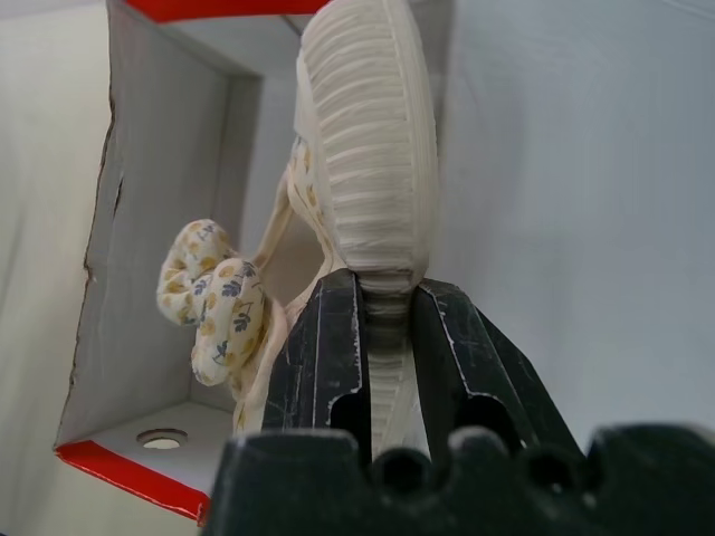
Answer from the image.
From the camera, how far is the point at x=387, y=115?
a: 4.2 cm
b: 8.3 cm
c: 1.1 cm
d: 2.2 cm
Answer: b
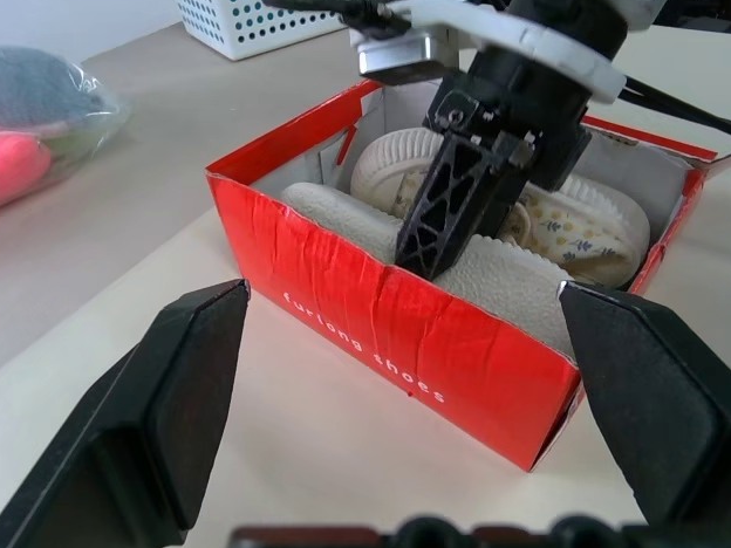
From the camera, how far is the cream shoe at x=486, y=273?
a: 20.6 cm
b: 98.6 cm
c: 45.0 cm
d: 215.8 cm
Answer: a
